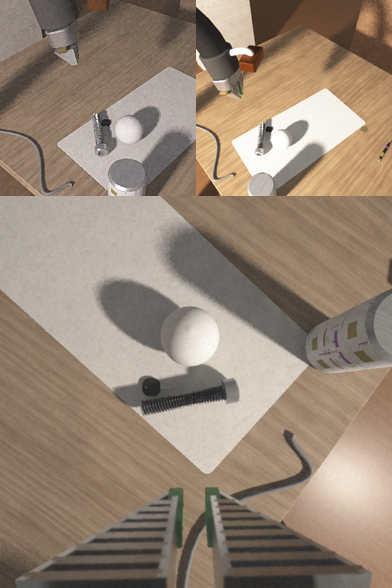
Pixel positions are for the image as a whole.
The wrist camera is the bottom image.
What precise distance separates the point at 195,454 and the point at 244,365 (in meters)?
0.130

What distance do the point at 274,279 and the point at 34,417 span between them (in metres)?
0.351

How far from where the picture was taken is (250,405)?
337 millimetres

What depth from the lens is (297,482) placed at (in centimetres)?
33.4

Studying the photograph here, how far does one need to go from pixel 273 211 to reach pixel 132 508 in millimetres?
421

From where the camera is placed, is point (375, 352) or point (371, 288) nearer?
point (375, 352)

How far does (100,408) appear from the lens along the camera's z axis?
1.087ft

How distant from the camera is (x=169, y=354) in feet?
0.951

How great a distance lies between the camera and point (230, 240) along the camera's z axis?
0.335m

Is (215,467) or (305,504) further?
(305,504)

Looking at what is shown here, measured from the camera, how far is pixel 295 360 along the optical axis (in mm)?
338

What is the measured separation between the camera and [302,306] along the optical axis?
1.110ft

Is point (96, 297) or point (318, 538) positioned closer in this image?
point (96, 297)

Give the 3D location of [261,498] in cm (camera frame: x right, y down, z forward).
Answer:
(8.5, 13.7, 33.9)

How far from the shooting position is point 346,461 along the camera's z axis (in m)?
1.001

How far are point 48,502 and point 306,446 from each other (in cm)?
33.7

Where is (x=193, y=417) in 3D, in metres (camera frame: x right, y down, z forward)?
(-0.003, 0.032, 0.335)
